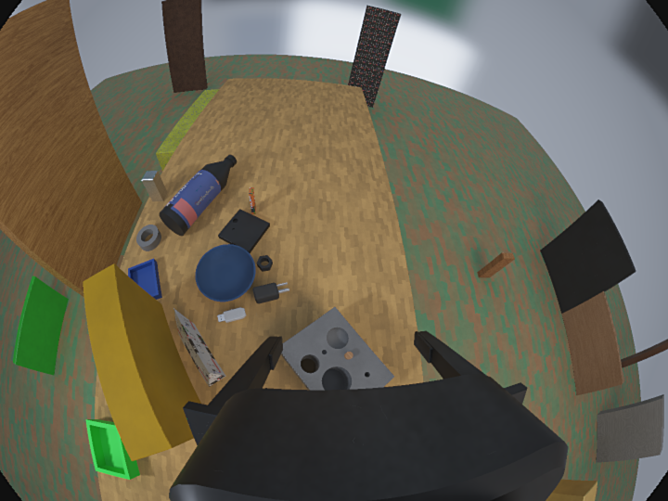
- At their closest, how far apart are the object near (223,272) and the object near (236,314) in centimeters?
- 1.6 centimeters.
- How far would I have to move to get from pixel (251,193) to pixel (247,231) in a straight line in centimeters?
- 7.5 centimeters.
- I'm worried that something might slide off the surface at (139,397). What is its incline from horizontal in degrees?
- 0 deg.
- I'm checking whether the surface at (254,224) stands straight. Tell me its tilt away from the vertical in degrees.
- 90 deg.
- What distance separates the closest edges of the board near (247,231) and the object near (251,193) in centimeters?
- 0.6 centimeters.
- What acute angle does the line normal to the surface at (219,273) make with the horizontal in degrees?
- 89 deg.
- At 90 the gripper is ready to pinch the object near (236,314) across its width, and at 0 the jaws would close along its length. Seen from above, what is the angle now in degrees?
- 20 deg.
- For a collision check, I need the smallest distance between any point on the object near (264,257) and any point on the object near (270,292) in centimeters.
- 3.6 centimeters.
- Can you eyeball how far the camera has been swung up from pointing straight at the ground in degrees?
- 32 deg.
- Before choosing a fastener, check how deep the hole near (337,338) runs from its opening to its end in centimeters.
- 1.3 centimeters.
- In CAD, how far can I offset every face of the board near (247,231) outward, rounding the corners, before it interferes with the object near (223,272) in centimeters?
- 1.4 centimeters.
